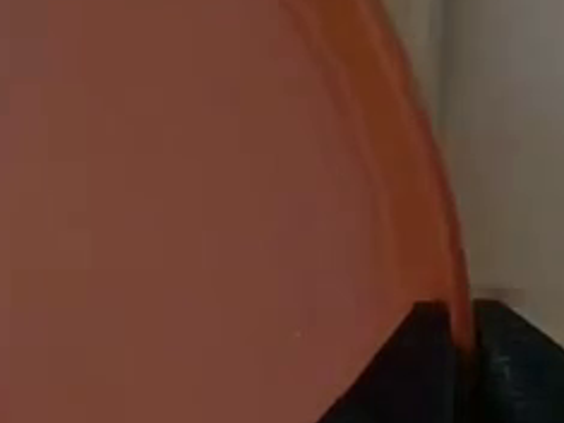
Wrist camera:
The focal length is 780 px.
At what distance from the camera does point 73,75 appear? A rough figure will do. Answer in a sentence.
Along the camera's viewing axis, point 73,75 is 14 cm out.
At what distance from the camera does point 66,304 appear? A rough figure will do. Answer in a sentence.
Along the camera's viewing axis, point 66,304 is 15 cm out.
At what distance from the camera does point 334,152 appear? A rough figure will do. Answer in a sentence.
Along the camera's viewing axis, point 334,152 is 12 cm out.
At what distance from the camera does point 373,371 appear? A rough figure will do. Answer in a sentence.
Along the camera's viewing axis, point 373,371 is 8 cm out.
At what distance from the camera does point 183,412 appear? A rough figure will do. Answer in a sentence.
Along the camera's viewing axis, point 183,412 is 14 cm out.
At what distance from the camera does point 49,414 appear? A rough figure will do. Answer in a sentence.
Along the camera's viewing axis, point 49,414 is 16 cm out.
